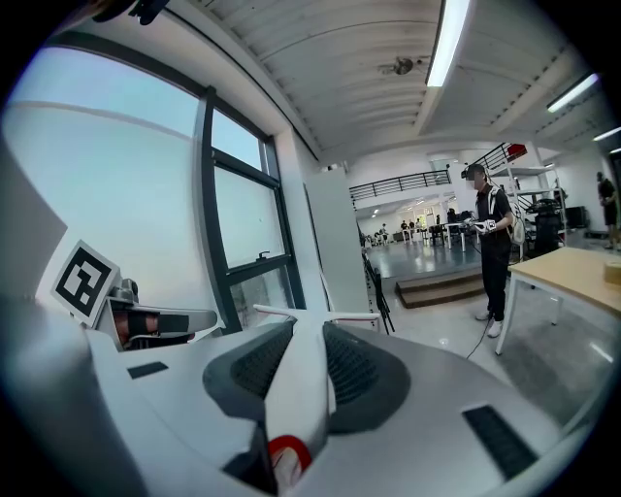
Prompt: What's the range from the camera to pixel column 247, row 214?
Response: 46.1 inches

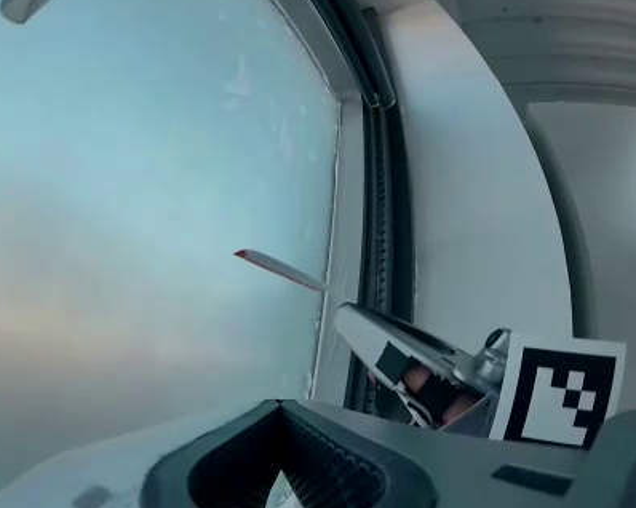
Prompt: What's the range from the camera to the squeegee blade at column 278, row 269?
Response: 9.8 inches

